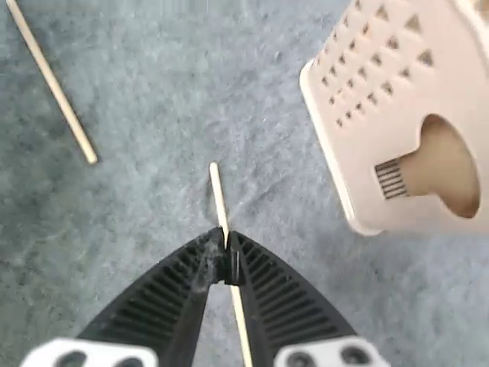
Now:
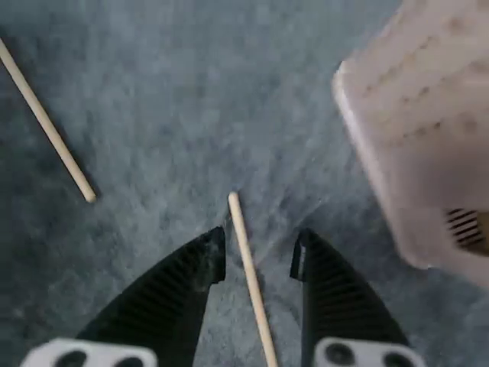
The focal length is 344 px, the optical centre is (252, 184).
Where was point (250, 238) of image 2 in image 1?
[225, 200]
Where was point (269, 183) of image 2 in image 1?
[244, 157]
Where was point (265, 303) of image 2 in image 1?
hidden
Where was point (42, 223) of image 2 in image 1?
[49, 178]
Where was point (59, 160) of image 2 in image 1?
[67, 126]
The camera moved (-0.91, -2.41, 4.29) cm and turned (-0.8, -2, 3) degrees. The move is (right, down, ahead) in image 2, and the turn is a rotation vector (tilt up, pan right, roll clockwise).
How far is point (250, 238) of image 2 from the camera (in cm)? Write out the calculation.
Match in image 1: (225, 200)
Lens distortion: small
Without the rotation = (225, 200) rotated by (0.8, 2, -3) degrees = (238, 196)
Disparity in y = 196 - 238 = -42 px
Pixels from centre = 196 - 184 = 12 px
Depth = (focal length * move down - pixels from centre * move ahead) / disparity = (344 * (-2.41) - 12 * 4.29) / (-42) = (-829.04 - 51.48) / (-42) = -880.52 / (-42) = 21.0 cm
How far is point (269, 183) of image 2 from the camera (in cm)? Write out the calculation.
Match in image 1: (244, 157)
Lens distortion: small
Without the rotation = (244, 157) rotated by (0.8, 2, -3) degrees = (254, 152)
Disparity in y = 152 - 183 = -31 px
Pixels from centre = 152 - 184 = -32 px
Depth = (focal length * move down - pixels from centre * move ahead) / disparity = (344 * (-2.41) - (-32) * 4.29) / (-31) = (-829.04 - (-137.28)) / (-31) = -691.76 / (-31) = 22.3 cm
